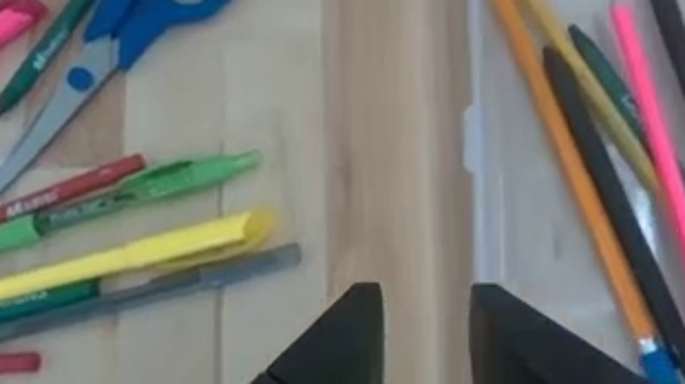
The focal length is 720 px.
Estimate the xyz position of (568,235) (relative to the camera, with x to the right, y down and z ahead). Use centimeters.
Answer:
(9.2, 1.7, 28.8)

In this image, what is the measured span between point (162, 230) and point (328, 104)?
8.8 centimetres

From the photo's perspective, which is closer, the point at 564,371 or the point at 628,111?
the point at 564,371

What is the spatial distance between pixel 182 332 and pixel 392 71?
140mm

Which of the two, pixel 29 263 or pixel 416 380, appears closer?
pixel 416 380

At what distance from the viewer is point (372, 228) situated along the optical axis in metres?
0.296

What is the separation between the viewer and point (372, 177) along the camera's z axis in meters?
0.300

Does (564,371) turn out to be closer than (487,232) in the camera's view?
Yes

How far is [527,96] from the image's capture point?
29.9cm

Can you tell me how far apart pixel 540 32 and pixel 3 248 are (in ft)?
0.797

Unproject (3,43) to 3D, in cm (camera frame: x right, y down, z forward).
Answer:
(-15.1, -6.6, 32.0)

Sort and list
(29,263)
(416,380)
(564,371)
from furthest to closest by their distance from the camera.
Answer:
1. (29,263)
2. (416,380)
3. (564,371)

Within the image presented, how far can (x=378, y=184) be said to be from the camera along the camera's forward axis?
11.78 inches

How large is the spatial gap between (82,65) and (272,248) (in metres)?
0.117

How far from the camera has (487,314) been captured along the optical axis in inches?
3.76

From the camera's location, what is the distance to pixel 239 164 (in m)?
0.301

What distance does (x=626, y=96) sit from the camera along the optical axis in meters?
0.288

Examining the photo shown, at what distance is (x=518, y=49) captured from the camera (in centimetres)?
29.8

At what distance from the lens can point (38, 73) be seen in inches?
12.47

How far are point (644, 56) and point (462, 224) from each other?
10.2cm

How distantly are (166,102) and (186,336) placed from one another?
0.101 m

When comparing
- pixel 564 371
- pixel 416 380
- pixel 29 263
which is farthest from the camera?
pixel 29 263

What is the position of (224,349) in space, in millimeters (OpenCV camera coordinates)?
(-48, 64, 292)
